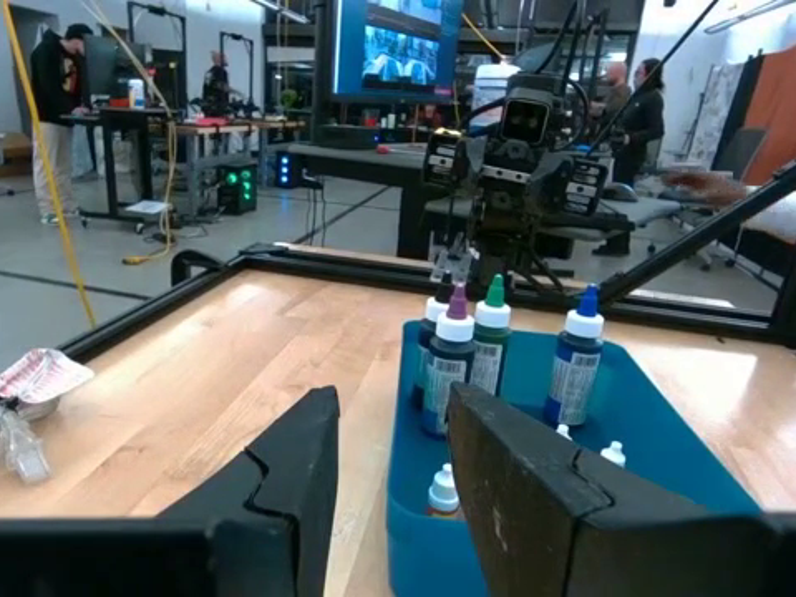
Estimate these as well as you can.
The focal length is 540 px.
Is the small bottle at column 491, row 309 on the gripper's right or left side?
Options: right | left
right
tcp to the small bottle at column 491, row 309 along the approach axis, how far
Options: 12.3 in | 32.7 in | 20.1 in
12.3 in
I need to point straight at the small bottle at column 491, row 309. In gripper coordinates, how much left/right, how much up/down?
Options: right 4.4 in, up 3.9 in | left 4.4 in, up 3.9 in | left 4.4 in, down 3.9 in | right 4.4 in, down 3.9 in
right 4.4 in, down 3.9 in
